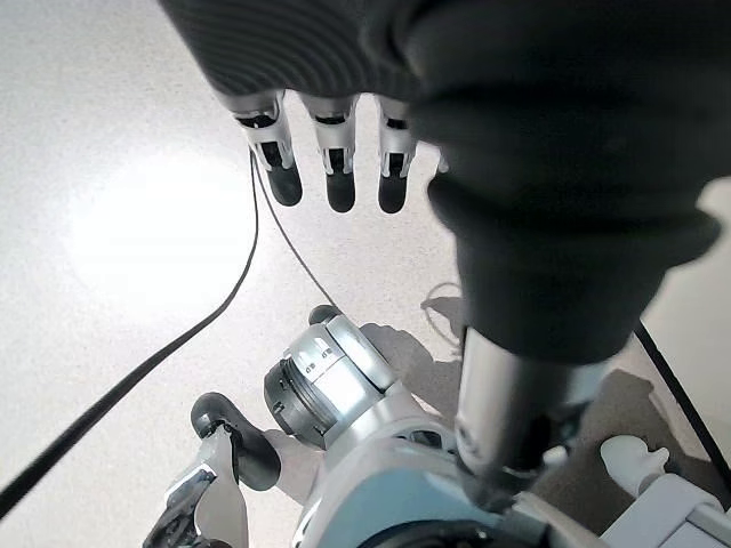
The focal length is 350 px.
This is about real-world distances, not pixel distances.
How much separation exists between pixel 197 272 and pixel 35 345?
280mm

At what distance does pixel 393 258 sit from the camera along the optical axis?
669mm

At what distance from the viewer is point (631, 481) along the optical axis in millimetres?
614

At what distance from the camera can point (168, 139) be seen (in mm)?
613

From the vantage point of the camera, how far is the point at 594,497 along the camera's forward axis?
71.5 centimetres

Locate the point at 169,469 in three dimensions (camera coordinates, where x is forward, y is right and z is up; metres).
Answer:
(0.599, -0.324, -0.284)

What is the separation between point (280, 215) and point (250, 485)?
18.85 inches

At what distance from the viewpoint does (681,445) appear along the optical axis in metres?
0.729

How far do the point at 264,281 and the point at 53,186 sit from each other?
0.378 metres

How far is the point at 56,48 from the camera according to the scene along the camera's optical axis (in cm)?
59.8

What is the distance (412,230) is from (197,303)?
1.374ft

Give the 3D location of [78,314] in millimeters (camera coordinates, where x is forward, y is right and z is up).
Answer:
(587, -471, -18)

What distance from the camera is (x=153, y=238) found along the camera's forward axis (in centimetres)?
60.5

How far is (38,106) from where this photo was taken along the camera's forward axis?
589mm

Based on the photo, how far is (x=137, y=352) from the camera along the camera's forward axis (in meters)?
0.597

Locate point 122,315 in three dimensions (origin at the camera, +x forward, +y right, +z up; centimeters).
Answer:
(59.5, -40.2, -2.1)

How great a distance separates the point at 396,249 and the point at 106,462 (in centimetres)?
62.5

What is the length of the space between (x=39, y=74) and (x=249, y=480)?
2.553 feet
